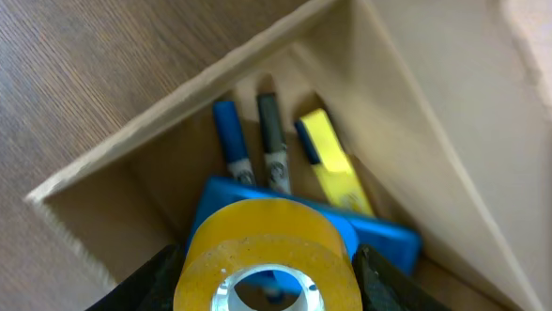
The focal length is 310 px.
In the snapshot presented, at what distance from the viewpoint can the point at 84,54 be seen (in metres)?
0.186

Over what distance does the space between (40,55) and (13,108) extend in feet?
0.118

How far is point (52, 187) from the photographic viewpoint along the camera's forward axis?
100mm

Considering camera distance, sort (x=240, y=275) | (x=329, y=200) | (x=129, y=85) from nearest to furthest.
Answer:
1. (x=240, y=275)
2. (x=129, y=85)
3. (x=329, y=200)

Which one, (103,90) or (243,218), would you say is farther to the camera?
(103,90)

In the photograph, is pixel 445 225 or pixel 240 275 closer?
pixel 240 275

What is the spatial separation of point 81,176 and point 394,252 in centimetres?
18.0

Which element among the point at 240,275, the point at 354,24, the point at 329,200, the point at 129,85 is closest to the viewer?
the point at 240,275

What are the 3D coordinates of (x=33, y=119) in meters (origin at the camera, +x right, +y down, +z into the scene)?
(-0.150, -0.022, 0.184)

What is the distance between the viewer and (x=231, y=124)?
195mm

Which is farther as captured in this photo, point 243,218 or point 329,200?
point 329,200

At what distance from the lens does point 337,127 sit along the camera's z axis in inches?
8.07

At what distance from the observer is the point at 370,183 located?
218mm

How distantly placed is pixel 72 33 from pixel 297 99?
0.147 metres

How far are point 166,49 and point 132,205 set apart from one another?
0.100 m

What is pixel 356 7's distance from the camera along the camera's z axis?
119mm

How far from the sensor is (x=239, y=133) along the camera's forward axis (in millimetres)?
197

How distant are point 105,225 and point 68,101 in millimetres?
103

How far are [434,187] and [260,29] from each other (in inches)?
5.73

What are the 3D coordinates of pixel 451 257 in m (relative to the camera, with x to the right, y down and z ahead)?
(0.108, 0.063, 0.189)

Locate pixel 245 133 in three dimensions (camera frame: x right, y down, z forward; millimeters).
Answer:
(-21, -15, 206)

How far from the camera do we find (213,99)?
0.199 m

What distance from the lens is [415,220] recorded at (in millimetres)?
200
